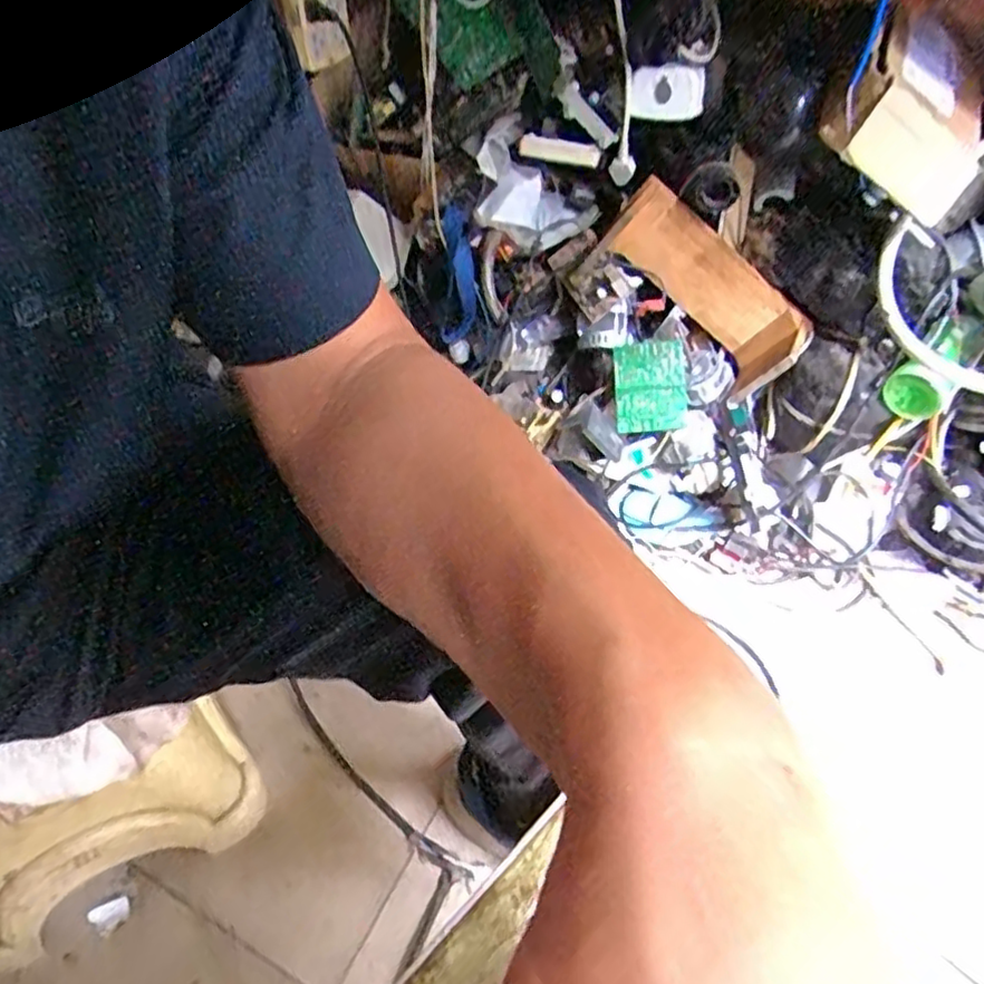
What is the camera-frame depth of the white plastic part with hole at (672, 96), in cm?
86.2
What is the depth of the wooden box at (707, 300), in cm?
98.1
